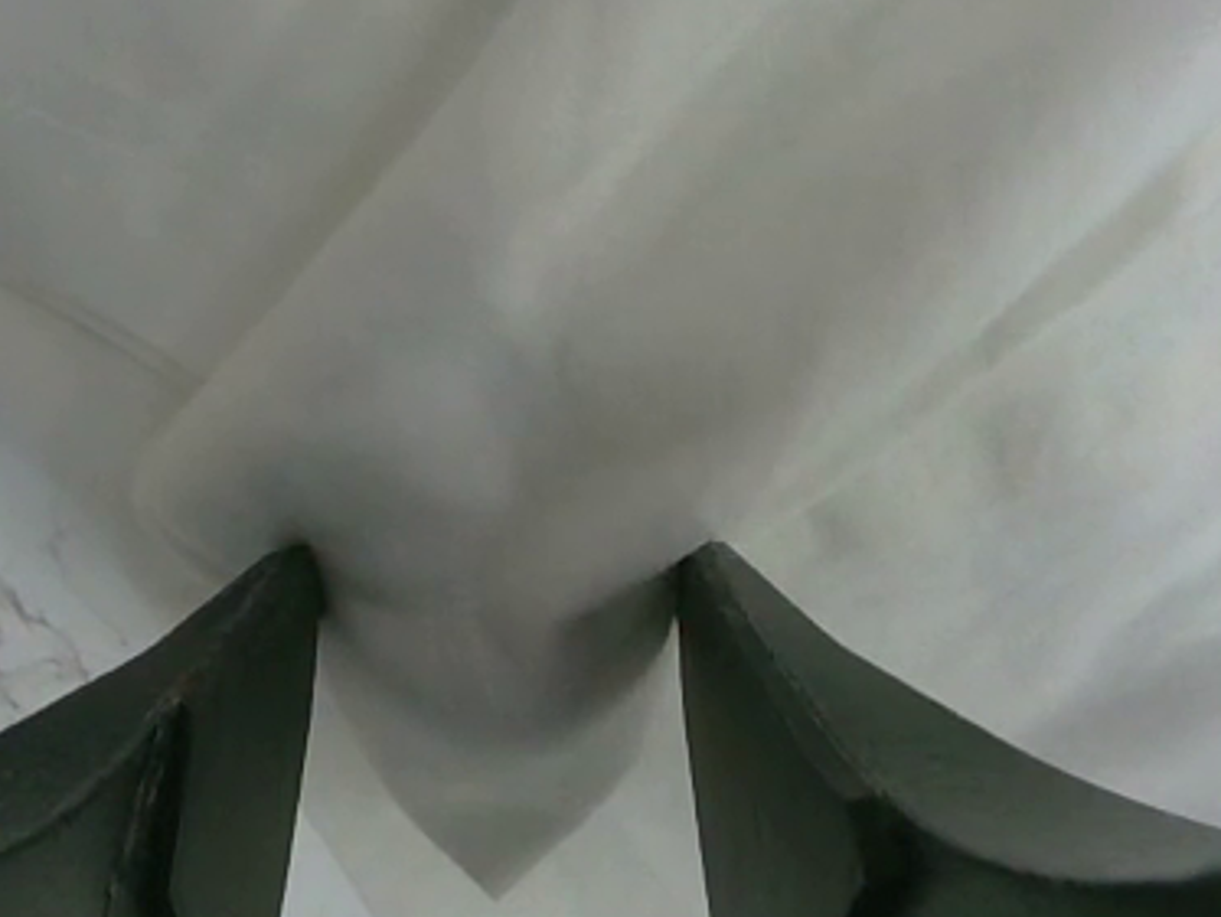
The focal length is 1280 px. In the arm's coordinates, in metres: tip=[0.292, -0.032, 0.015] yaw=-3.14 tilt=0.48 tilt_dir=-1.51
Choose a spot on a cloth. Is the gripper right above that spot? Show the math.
Cloth: pixel (883, 109)
Where the gripper would land: (491, 571)
Offset right in the picture ≈ 0.041 m
Offset up in the picture ≈ 0.053 m
Picture right, in the arm's axes = (cos(yaw), sin(yaw)) = (cos(-3.14), sin(-3.14)) = (-1.000, -0.002)
Picture up, in the arm's axes = (-sin(yaw), cos(yaw)) = (0.002, -1.000)
Move = offset right * picture right + offset up * picture up = 0.041 * (-1.000, -0.002) + 0.053 * (0.002, -1.000) = (-0.041, -0.053) m
Target = tip + move = (0.292, -0.032) + (-0.041, -0.053) = (0.251, -0.085) m
Distance to move = sqrt((-0.041)^2 + (-0.053)^2) = 0.067 m
Lined up (within 0.02 m)? 0.067 >= 0.02, so no
